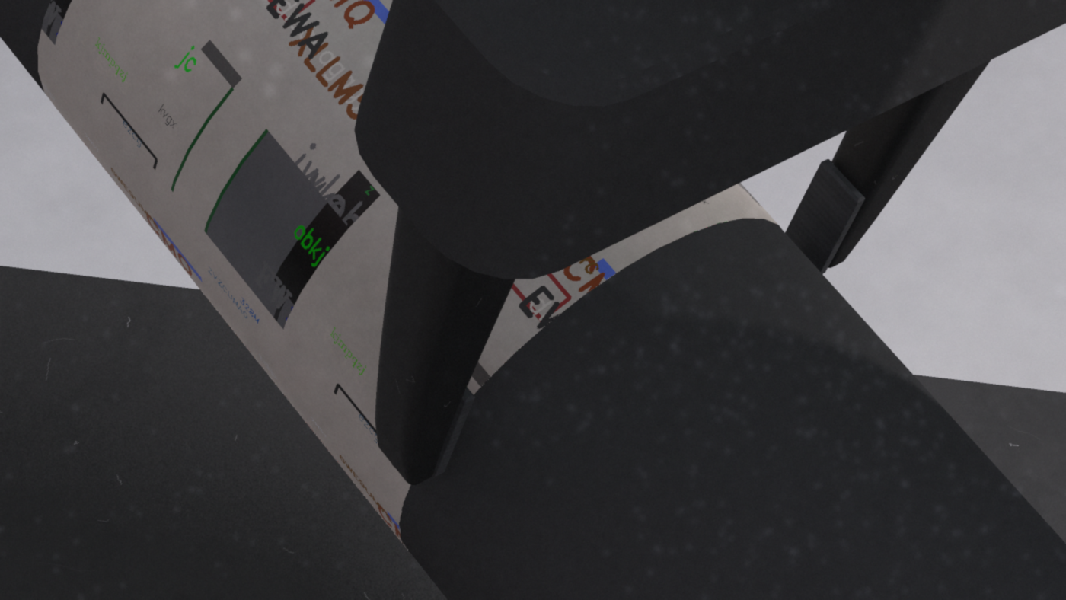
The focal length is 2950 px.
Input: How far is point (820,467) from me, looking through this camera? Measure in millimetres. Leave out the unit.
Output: 474
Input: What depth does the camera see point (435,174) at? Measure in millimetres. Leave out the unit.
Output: 405
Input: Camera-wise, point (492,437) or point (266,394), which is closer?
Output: point (492,437)
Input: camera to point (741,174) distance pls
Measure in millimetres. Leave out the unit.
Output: 432
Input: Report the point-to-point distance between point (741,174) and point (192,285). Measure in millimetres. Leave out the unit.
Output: 1539
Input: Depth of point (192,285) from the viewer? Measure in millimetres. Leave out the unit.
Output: 1950
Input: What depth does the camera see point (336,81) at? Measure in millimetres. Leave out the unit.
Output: 508
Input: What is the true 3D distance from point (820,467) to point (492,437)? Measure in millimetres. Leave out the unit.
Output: 55
